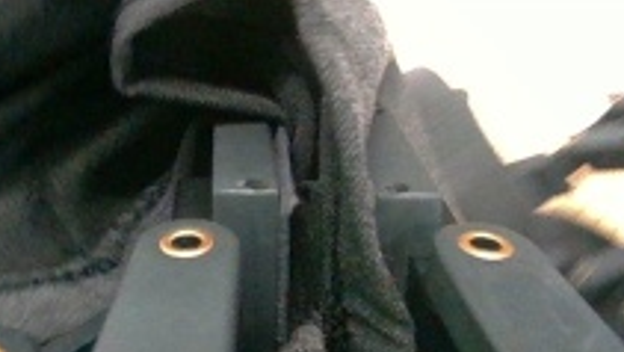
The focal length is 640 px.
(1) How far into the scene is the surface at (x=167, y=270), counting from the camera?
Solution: Roughly 0.071 metres from the viewpoint.
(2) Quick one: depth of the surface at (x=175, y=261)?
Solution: Somewhere near 0.072 metres.
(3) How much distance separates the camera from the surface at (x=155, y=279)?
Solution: Approximately 0.069 metres.
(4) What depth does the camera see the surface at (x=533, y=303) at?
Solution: It's roughly 0.069 metres from the lens.
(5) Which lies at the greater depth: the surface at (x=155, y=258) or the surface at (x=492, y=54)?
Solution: The surface at (x=492, y=54) is farther.
